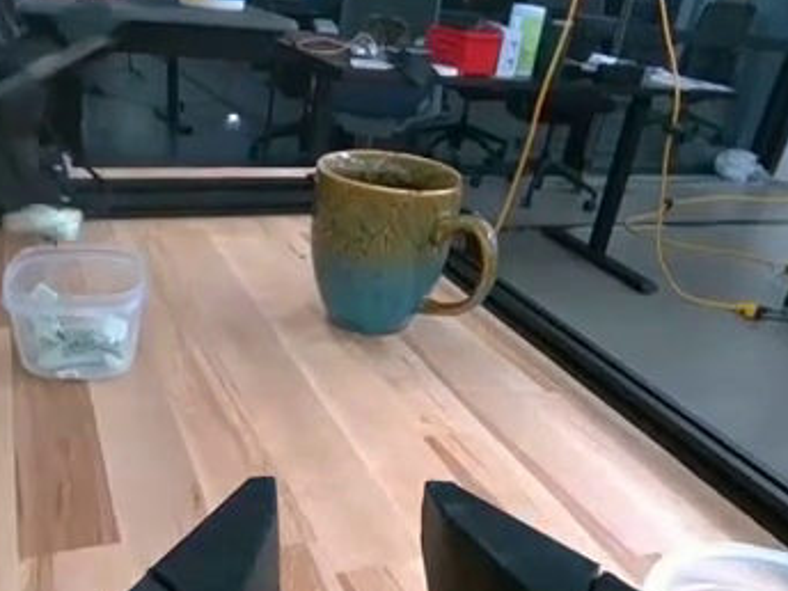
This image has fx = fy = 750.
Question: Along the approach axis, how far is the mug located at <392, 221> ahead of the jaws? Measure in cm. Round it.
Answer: 39 cm in the pointing direction.

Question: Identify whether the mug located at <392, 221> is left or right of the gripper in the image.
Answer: Going by the photo, right.

